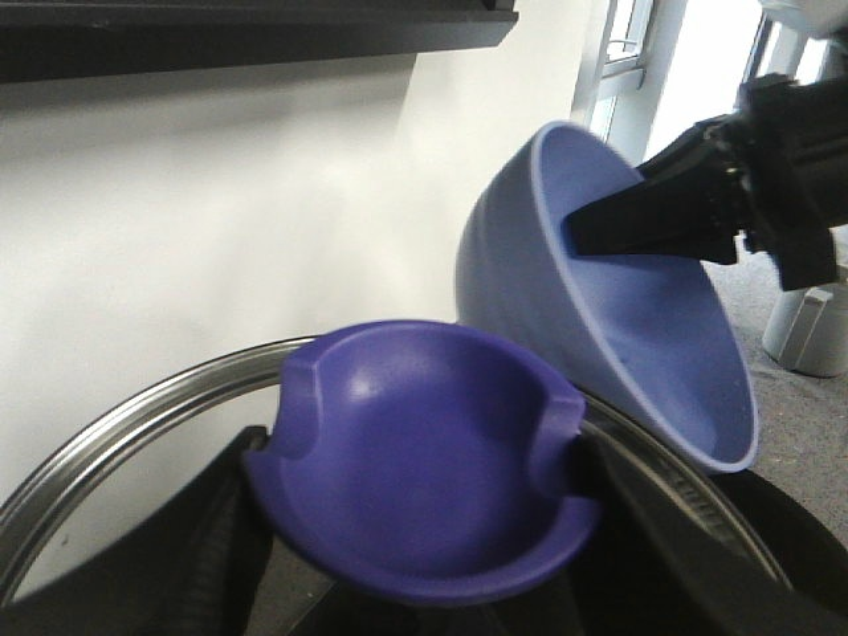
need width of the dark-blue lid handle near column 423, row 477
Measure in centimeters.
It measures about 5.6 centimeters.
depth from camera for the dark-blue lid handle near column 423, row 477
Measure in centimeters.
It's roughly 11.4 centimeters from the lens.
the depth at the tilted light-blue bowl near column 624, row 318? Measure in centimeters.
That's 31.1 centimeters.
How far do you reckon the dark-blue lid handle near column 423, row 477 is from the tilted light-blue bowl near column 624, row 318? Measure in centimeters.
Roughly 22.0 centimeters in a straight line.
